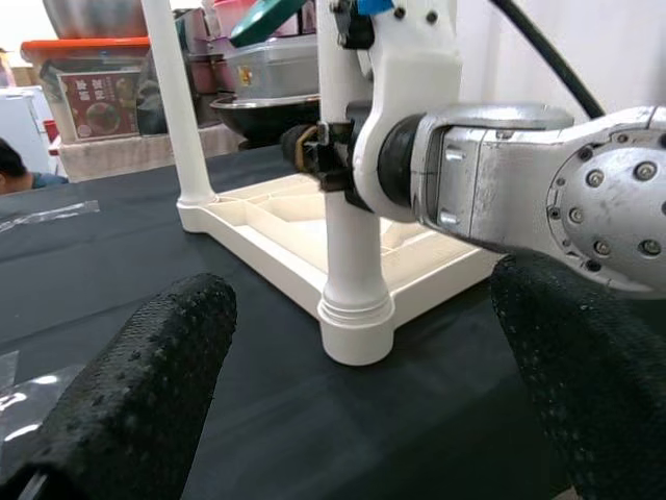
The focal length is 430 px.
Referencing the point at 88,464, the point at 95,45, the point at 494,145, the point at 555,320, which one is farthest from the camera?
the point at 95,45

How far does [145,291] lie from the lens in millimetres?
395

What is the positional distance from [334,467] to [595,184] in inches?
6.94

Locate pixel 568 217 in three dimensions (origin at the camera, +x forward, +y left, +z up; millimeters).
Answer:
(141, -78, 10)

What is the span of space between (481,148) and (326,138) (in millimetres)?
90

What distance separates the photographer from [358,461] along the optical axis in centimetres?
21.8

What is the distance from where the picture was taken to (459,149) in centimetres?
16.4

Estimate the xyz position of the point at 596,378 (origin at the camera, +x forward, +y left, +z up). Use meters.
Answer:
(0.067, -0.042, -0.021)

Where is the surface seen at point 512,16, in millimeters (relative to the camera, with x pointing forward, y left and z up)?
(201, -85, 110)

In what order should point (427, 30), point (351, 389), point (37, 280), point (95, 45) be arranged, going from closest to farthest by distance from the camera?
point (427, 30) < point (351, 389) < point (37, 280) < point (95, 45)

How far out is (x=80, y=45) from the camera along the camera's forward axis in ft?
3.492

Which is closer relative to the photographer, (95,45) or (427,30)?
(427,30)

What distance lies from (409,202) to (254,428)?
15.5cm

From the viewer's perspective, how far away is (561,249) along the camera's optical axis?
5.76 inches

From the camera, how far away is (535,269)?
0.280 ft

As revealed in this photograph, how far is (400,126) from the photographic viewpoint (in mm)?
186

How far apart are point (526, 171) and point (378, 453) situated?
0.524 ft

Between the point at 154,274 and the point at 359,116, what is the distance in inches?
12.03

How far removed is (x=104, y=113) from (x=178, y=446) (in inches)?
51.58

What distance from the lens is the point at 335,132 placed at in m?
0.223

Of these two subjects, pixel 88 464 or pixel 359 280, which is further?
pixel 359 280

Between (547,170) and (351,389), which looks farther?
(351,389)

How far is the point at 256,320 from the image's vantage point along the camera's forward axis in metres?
0.337
